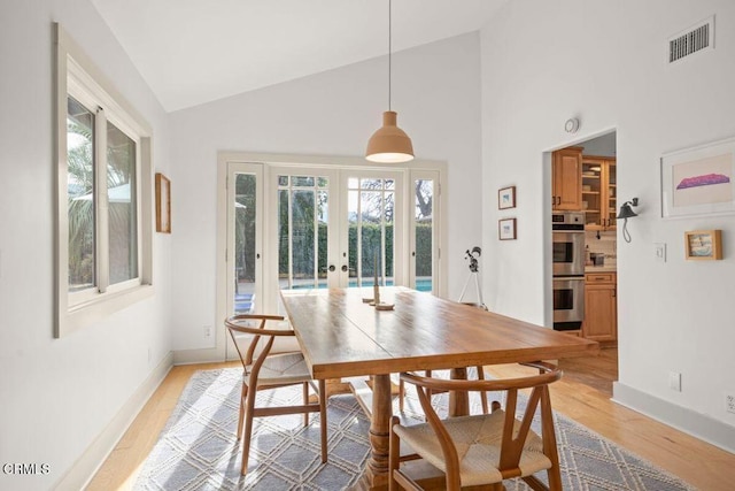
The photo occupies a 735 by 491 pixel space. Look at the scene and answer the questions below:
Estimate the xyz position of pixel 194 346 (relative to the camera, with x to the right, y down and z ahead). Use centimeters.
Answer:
(-171, 100, 430)

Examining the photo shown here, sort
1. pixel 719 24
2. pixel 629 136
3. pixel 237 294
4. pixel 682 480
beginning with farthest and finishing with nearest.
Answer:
pixel 237 294, pixel 629 136, pixel 719 24, pixel 682 480

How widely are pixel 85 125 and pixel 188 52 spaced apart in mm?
986

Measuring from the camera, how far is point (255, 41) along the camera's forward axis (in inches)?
130

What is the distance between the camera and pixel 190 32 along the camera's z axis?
9.28 feet

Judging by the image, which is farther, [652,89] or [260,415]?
[652,89]

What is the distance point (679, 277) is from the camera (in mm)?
2830

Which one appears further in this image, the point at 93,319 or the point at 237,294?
the point at 237,294

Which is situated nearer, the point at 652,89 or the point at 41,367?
the point at 41,367

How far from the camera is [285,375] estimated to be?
2.37 m

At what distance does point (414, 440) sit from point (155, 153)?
3211 mm

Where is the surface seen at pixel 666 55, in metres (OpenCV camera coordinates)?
(1.99, -1.26, 2.90)

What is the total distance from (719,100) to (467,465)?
262cm

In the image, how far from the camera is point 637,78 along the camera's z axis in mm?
3111

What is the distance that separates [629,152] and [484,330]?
7.08 ft

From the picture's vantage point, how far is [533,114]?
4273 millimetres

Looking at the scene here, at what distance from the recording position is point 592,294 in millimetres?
5031

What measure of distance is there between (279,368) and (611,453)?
1927 millimetres

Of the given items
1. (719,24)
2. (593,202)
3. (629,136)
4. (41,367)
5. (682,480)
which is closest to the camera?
(41,367)

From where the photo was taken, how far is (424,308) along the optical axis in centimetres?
262

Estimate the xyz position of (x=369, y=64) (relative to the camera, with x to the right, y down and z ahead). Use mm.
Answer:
(19, -1975, 4766)

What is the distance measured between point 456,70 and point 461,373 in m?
3.92

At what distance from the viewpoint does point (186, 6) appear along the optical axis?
2523mm
